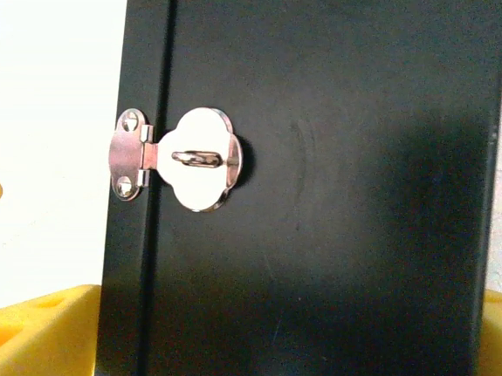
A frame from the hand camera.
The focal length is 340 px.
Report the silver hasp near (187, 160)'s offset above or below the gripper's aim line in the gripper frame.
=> Up by 1.7 inches
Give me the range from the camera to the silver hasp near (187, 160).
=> Approximately 2.8 inches
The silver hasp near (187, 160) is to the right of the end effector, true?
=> No
